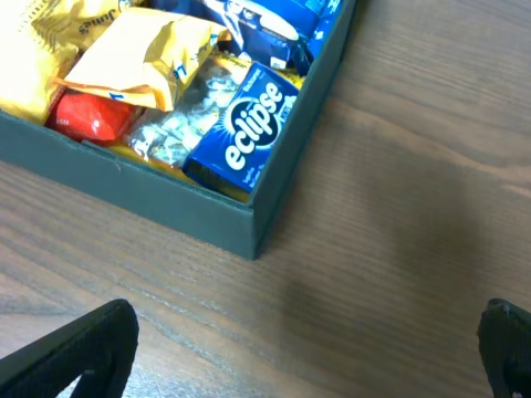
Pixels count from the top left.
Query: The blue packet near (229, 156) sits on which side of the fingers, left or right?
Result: left
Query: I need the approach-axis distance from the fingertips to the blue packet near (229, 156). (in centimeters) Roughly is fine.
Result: approximately 9 cm
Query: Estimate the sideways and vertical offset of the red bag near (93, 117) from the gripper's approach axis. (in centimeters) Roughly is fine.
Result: 11 cm left; 3 cm up
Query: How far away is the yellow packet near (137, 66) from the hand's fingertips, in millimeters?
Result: approximately 146 mm
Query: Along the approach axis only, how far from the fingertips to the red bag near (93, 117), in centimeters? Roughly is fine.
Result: approximately 11 cm
